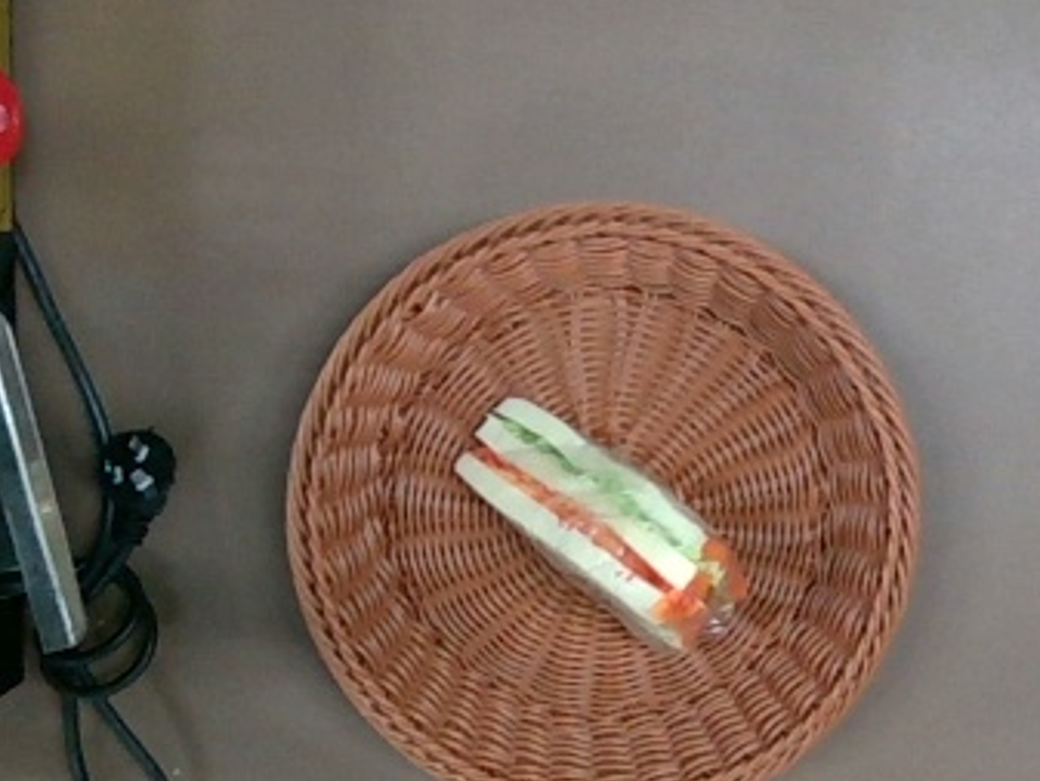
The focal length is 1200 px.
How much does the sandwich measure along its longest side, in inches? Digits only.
5.8
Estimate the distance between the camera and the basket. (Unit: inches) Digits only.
23.7
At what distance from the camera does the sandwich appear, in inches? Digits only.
21.1
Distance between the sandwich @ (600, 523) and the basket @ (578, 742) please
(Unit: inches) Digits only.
5.2
